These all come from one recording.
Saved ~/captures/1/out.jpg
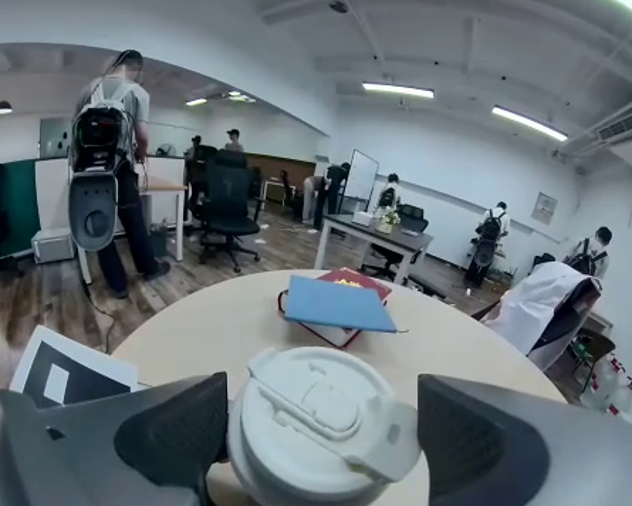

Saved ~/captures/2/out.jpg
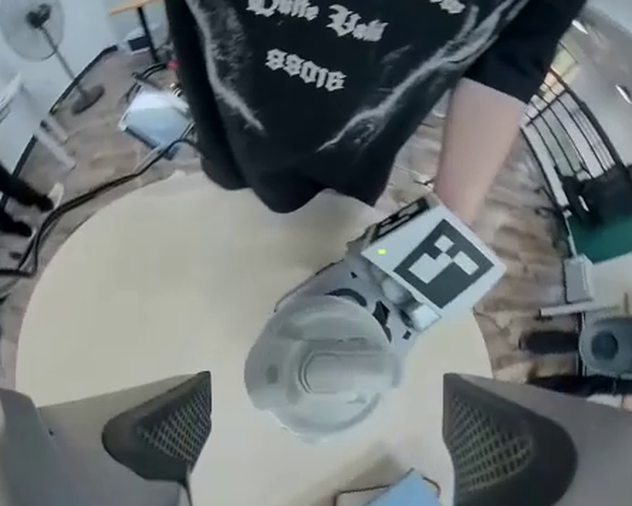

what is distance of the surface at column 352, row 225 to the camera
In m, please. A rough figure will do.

about 0.4 meters

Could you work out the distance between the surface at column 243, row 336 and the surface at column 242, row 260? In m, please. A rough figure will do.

about 0.1 meters

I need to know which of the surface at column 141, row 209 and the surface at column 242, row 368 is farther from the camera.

the surface at column 141, row 209

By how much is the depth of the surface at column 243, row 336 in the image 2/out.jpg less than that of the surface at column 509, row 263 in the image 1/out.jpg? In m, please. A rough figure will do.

3.5 meters

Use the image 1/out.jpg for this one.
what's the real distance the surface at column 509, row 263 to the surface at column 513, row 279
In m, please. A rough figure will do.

about 0.4 meters

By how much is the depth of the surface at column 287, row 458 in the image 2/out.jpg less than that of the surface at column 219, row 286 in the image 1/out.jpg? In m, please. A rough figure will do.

0.3 meters

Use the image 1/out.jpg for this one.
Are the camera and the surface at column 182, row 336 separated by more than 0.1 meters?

yes

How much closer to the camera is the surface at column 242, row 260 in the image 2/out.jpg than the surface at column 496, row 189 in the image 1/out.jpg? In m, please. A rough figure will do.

3.3 meters

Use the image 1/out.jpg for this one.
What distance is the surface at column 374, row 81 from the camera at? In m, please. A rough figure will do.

about 3.8 meters

